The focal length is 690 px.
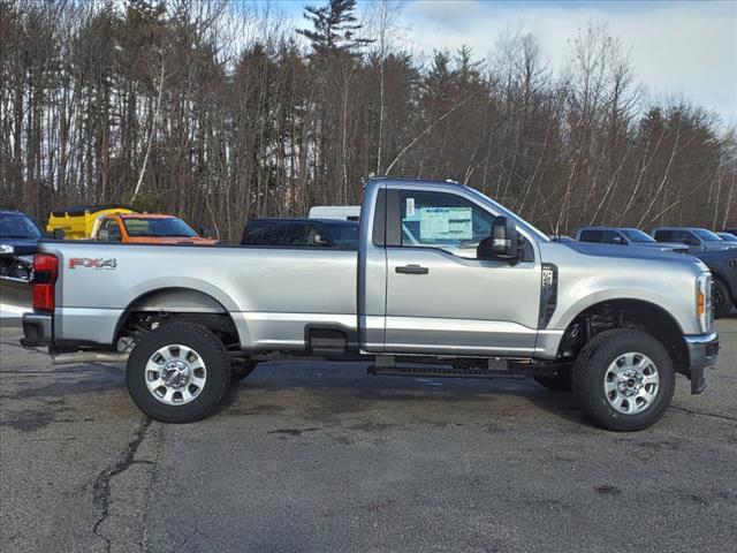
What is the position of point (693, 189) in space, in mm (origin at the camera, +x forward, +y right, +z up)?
(44594, 21152, 5653)

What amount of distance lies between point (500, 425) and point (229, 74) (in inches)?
1138

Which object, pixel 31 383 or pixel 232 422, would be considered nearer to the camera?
pixel 232 422

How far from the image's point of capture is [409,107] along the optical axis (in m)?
32.3

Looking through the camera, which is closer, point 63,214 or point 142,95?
point 63,214

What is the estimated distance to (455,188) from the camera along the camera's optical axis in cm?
589

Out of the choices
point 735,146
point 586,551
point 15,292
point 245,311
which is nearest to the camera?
point 586,551

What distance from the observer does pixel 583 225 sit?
37.6 meters

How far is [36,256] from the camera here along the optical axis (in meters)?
5.86

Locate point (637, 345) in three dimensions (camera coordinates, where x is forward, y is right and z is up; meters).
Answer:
(5.66, 2.22, -0.57)

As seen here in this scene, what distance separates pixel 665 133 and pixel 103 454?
4350cm

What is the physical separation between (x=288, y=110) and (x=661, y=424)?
97.1 ft

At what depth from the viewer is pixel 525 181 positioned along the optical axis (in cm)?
3472

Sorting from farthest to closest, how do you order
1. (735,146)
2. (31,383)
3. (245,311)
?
1. (735,146)
2. (31,383)
3. (245,311)

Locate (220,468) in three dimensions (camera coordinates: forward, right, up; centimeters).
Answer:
(483, -104, -135)

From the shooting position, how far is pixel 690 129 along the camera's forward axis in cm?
4356

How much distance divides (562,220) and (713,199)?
22.3 m

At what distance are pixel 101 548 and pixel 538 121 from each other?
35225 mm

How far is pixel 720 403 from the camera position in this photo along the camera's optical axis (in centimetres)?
682

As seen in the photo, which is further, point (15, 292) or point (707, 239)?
point (707, 239)

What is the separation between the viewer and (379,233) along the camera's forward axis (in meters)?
5.82

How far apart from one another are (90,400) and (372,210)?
11.1 ft

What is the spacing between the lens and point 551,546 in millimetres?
3676
